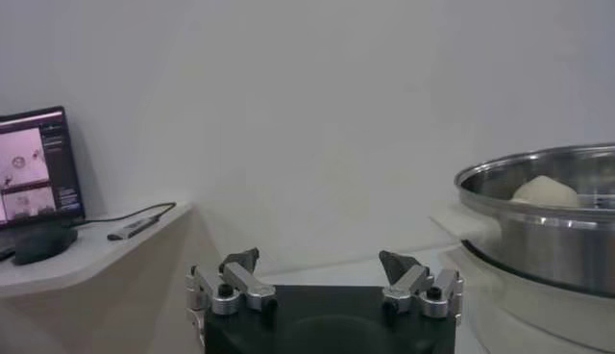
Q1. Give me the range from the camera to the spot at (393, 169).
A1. 679 mm

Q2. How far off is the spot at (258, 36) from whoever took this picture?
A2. 653 mm

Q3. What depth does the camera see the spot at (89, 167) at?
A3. 718 mm

